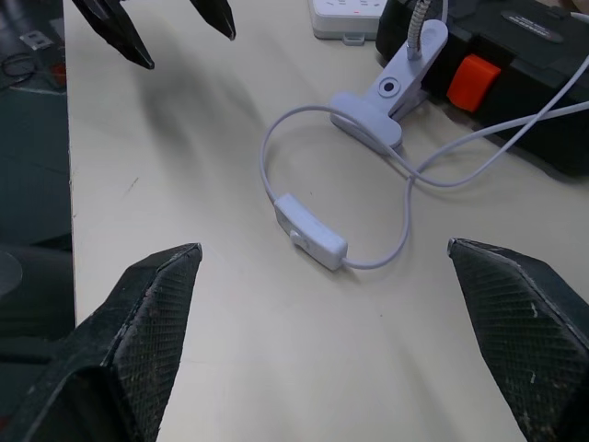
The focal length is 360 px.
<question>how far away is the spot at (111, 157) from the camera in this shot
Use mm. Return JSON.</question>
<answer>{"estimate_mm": 286}</answer>
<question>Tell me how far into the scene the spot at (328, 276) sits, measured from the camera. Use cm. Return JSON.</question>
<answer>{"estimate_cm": 24}</answer>
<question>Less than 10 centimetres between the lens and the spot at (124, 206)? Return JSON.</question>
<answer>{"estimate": false}</answer>
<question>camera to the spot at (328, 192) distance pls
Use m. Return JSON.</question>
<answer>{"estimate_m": 0.28}</answer>
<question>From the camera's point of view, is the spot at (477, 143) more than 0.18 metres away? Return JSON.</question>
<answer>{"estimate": true}</answer>
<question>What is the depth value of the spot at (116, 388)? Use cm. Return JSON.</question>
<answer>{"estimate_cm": 6}</answer>
